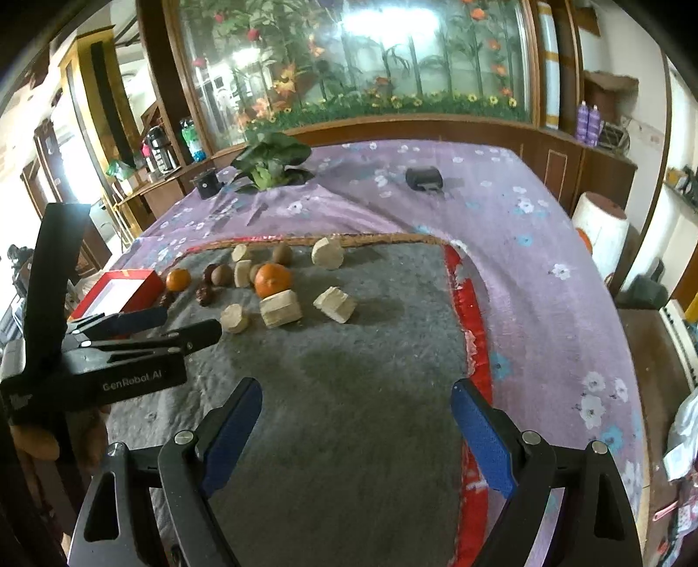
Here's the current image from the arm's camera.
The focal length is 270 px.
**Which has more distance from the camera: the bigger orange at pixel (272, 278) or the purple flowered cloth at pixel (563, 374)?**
the bigger orange

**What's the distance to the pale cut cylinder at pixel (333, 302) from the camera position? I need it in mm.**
about 198 mm

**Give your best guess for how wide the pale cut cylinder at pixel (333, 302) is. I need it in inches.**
about 1.1 in

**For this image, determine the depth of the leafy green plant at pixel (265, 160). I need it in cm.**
about 41.2 cm

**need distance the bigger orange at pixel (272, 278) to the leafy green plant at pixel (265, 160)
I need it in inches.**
about 12.6 in

